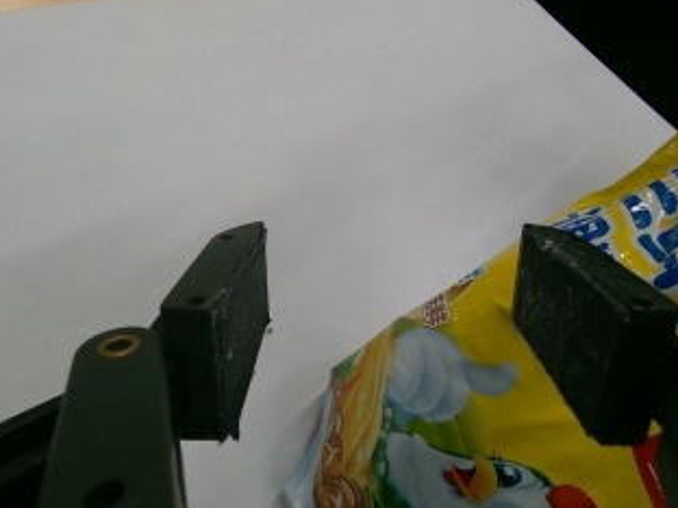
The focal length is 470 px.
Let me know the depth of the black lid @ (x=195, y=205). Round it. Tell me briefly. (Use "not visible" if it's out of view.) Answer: not visible
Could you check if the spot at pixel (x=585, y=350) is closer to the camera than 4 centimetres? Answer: no
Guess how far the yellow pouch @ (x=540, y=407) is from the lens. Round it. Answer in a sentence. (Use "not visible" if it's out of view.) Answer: Along the camera's viewing axis, the yellow pouch @ (x=540, y=407) is 11 centimetres out.
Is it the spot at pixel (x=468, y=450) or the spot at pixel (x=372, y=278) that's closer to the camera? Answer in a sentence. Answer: Of the spot at pixel (x=468, y=450) and the spot at pixel (x=372, y=278), the lower depth value goes to the spot at pixel (x=468, y=450).
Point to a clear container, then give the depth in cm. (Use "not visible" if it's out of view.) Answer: not visible
